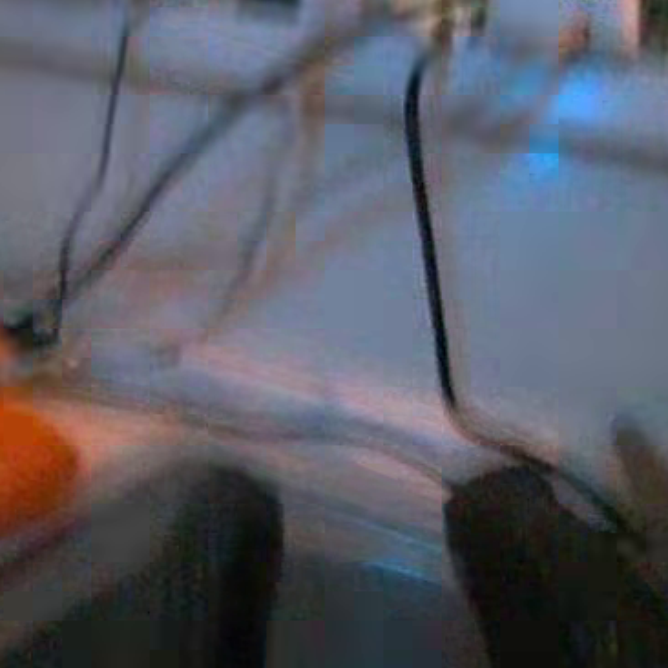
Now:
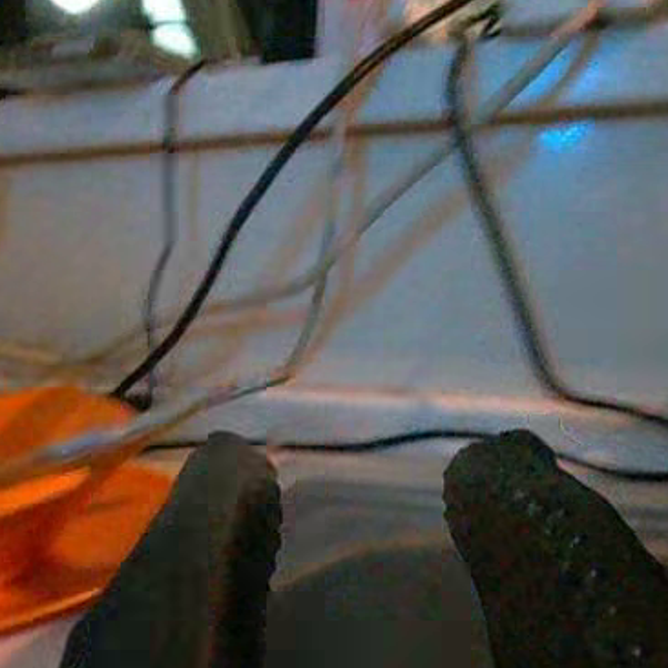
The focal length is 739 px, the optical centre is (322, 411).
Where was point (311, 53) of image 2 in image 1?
[289, 7]
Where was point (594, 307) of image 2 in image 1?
[514, 338]
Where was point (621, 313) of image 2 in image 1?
[539, 349]
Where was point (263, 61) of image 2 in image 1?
[239, 6]
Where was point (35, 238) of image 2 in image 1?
out of view
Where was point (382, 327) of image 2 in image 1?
[303, 311]
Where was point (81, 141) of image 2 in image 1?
[26, 43]
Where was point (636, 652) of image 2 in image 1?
on the gripper
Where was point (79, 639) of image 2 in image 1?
on the gripper
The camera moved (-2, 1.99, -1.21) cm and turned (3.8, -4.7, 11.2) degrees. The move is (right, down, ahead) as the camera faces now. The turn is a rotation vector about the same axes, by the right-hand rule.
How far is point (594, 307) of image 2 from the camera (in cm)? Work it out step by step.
Match in image 1: (514, 338)
Lens distortion: small
Corrected for the turn = (514, 338) rotated by (-3.8, 4.7, -11.2) degrees = (565, 343)
Disparity in y = 343 - 307 = 36 px
Pixels from centre = 343 - 411 = -68 px
Depth = (focal length · move down - pixels from centre · move ahead) / disparity = (739 · 1.99 - (-68) · (-1.21)) / 36 = (1470.61 - 82.28) / 36 = 1388.33 / 36 = 38.6 cm
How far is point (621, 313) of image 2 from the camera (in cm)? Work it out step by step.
Match in image 1: (539, 349)
Lens distortion: small
Corrected for the turn = (539, 349) rotated by (-3.8, 4.7, -11.2) degrees = (593, 349)
Disparity in y = 349 - 313 = 36 px
Pixels from centre = 349 - 411 = -62 px
Depth = (focal length · move down - pixels from centre · move ahead) / disparity = (739 · 1.99 - (-62) · (-1.21)) / 36 = (1470.61 - 75.02) / 36 = 1395.59 / 36 = 38.8 cm
